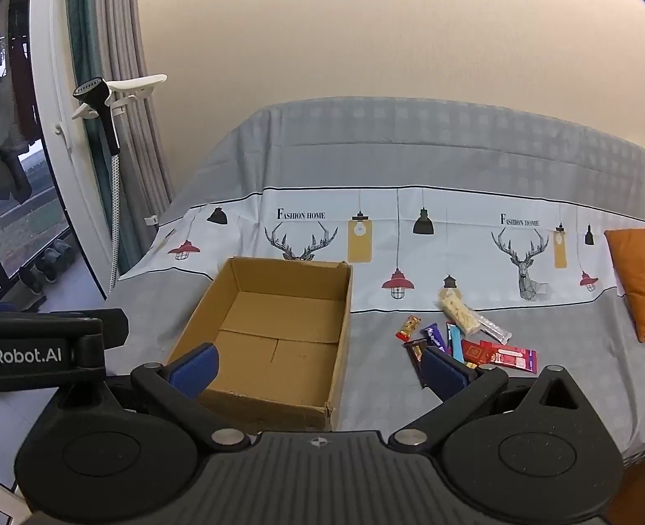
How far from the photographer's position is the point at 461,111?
2.472 ft

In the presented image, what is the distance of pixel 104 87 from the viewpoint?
0.598m

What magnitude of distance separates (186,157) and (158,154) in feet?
0.408

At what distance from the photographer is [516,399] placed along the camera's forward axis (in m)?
0.076

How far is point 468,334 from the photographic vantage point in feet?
2.061

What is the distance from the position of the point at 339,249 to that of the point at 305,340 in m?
0.265

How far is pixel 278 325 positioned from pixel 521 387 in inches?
24.54

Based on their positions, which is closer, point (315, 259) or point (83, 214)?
point (315, 259)

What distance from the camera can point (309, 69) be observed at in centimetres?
87.1

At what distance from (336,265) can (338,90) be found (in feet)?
1.983

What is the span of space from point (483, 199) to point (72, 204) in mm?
1460

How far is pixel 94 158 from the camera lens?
0.850 metres

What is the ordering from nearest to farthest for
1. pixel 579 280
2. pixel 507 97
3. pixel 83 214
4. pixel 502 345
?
1. pixel 502 345
2. pixel 579 280
3. pixel 507 97
4. pixel 83 214

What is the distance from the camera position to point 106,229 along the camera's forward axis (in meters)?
1.051

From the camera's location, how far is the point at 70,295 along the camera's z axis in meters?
1.653

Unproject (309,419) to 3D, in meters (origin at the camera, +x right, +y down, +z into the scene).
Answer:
(-0.020, 0.233, 0.420)

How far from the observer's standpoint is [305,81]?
89.3cm

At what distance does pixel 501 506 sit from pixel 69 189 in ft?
4.579

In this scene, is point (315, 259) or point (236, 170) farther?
point (236, 170)

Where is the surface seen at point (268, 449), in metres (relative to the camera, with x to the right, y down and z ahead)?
(-0.010, 0.036, 0.052)

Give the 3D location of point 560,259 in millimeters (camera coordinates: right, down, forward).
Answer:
(709, -17, 725)

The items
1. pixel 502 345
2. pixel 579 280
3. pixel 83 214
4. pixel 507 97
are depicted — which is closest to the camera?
pixel 502 345

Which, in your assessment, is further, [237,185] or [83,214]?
[83,214]
